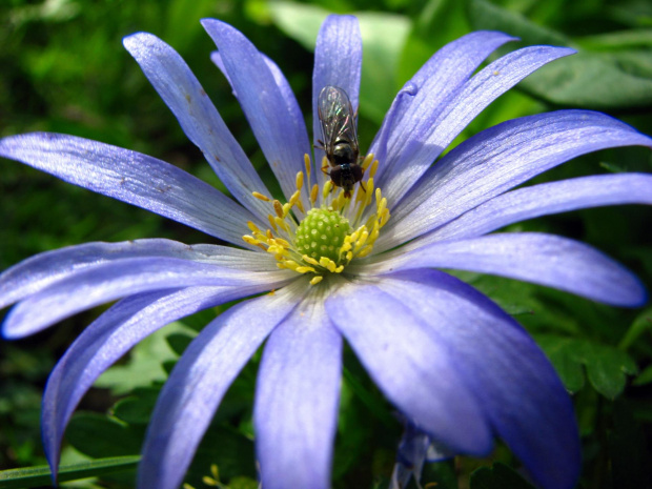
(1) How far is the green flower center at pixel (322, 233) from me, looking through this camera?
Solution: 6.5 centimetres
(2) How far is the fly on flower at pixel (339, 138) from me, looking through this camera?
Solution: 6.6 centimetres
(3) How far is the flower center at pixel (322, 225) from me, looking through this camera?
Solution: 6.5 centimetres
